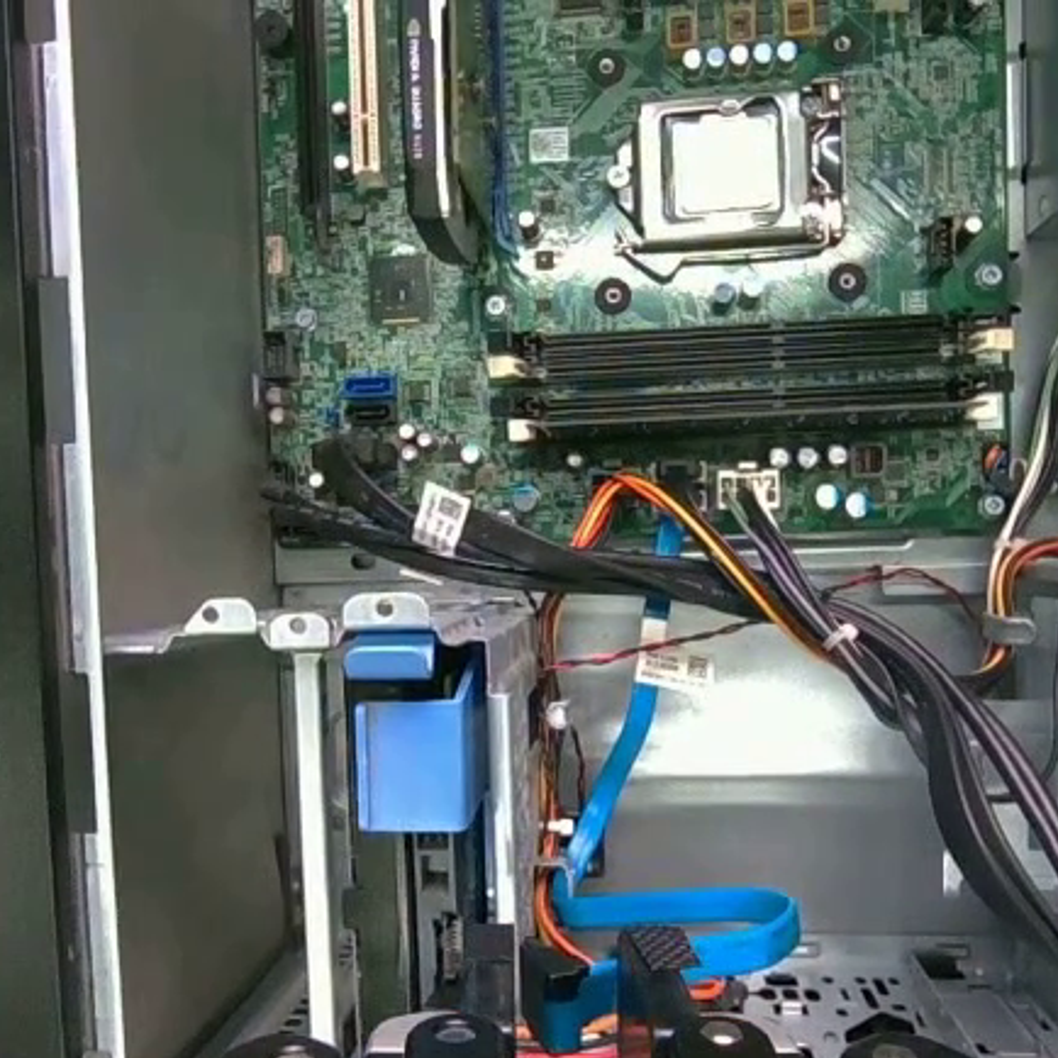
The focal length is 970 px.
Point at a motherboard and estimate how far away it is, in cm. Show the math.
Location: (686, 244)
Edge pixels: (262, 269), (1010, 269)
Span in the image = 1010 − 262 = 748 px
Physical span ≈ 24.5 cm
Depth = focal length × physical span / span in the image = 970 × 24.5 / 748 = 31.8 cm
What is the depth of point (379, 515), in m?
0.272
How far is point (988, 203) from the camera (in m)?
0.304
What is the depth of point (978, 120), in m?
0.304
